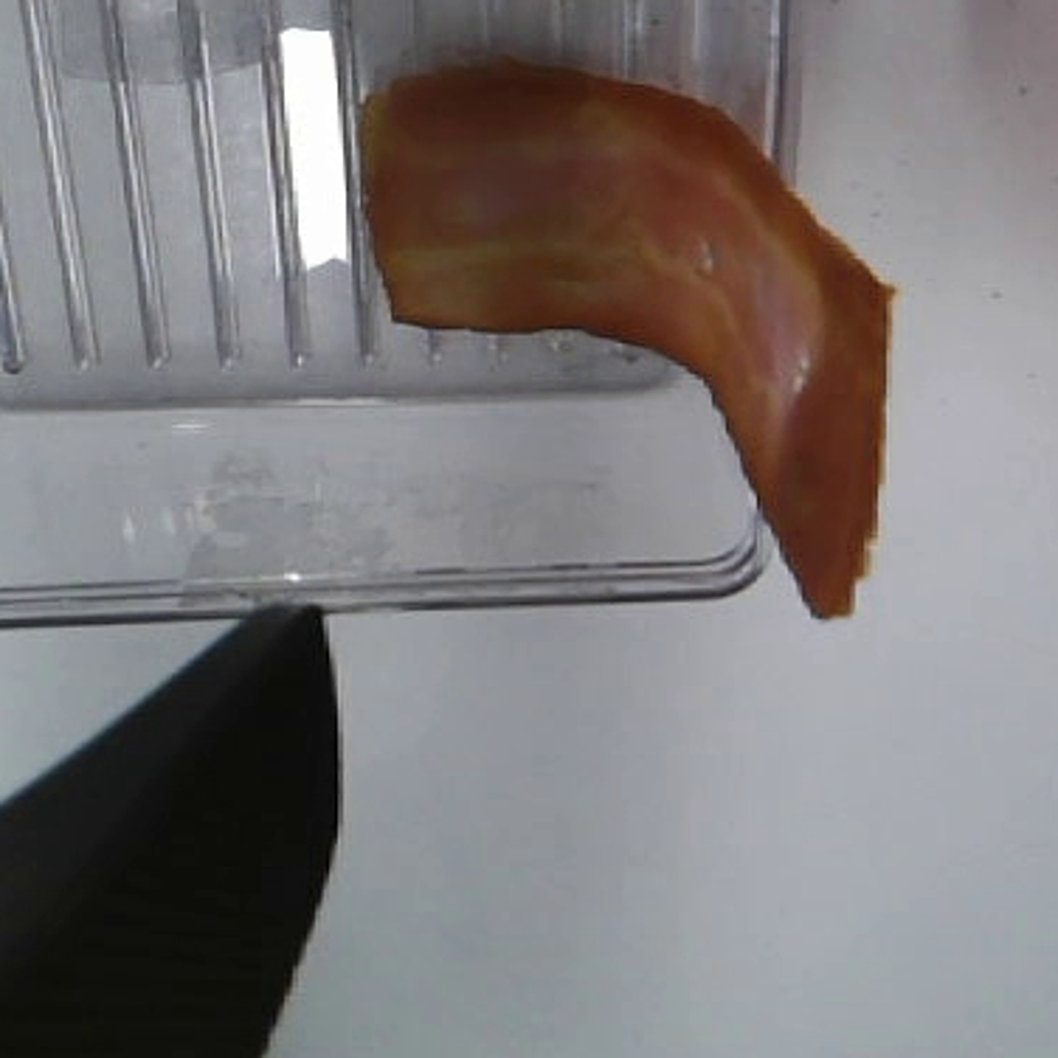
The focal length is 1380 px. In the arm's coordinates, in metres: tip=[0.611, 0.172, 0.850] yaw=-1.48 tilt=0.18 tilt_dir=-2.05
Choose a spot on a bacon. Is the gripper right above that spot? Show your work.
Bacon: pixel (538, 198)
Spot straight below the gripper: (589, 214)
Gap right in the image ~ -0.008 m
Gap up in the image ~ 0.003 m
Image right, in the arm's axes = (cos(yaw), sin(yaw)) = (cos(-1.48), sin(-1.48)) = (0.091, -0.996)
Image up, in the arm's axes = (-sin(yaw), cos(yaw)) = (0.996, 0.091)
Move = gap right * image right + gap up * image up = -0.008 * (0.091, -0.996) + 0.003 * (0.996, 0.091) = (0.002, 0.008) m
New position = tip + move = (0.611, 0.172) + (0.002, 0.008) = (0.613, 0.180) m
Distance to move = sqrt(0.002**2 + 0.008**2) = 0.008 m
Lined up (within 0.02 m)? 0.008 < 0.02, so yes
